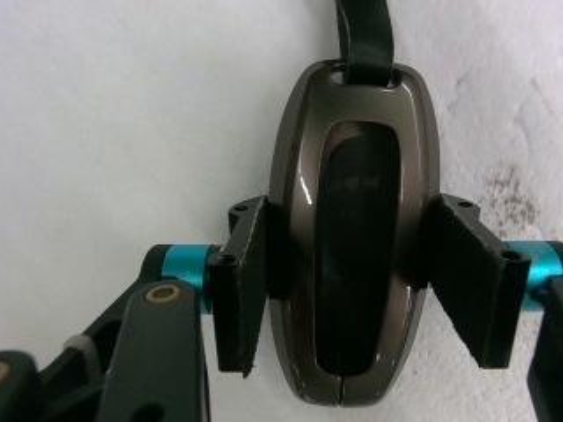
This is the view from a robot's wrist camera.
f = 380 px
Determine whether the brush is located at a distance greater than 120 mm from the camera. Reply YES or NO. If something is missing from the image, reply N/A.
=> N/A
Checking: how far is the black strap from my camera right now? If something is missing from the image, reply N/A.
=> 75 mm
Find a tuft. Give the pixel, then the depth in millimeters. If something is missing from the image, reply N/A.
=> N/A
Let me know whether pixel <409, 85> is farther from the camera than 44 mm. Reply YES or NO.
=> YES
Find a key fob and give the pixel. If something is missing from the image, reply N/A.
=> <345, 238>
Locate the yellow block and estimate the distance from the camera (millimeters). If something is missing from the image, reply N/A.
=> N/A
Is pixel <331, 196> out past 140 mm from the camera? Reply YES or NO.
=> NO
